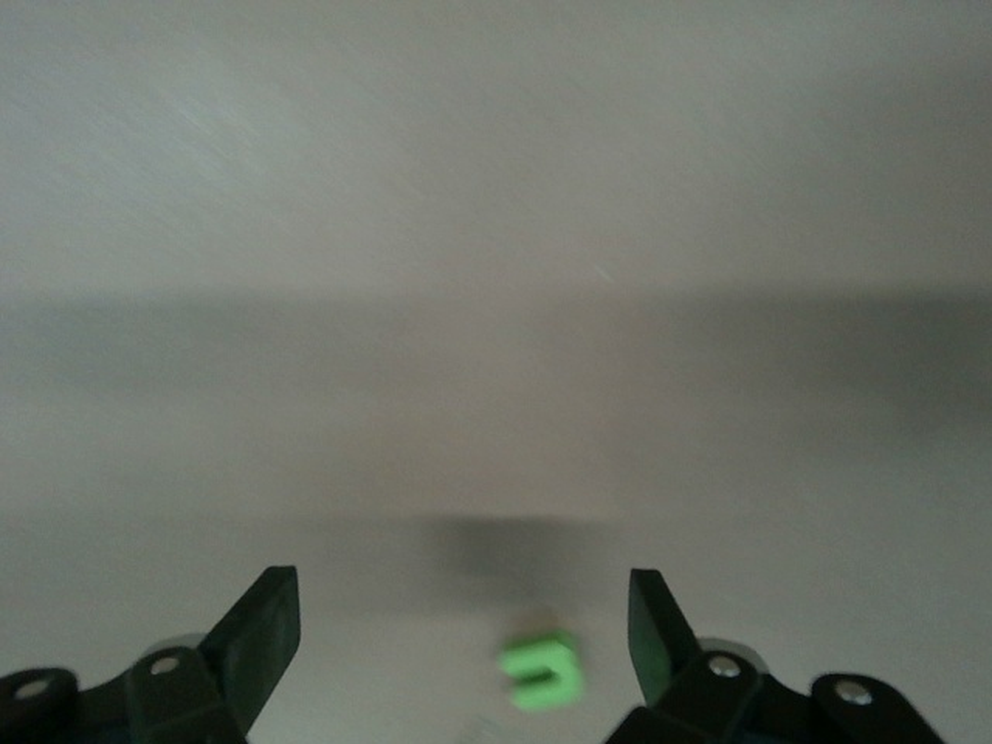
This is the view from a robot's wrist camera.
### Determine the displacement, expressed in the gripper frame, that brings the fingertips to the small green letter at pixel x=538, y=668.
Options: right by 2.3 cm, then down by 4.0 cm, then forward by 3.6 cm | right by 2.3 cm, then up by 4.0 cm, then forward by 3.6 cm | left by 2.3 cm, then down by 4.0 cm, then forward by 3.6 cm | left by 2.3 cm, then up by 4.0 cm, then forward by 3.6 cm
right by 2.3 cm, then down by 4.0 cm, then forward by 3.6 cm

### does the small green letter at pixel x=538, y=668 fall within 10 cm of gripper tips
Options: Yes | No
Yes

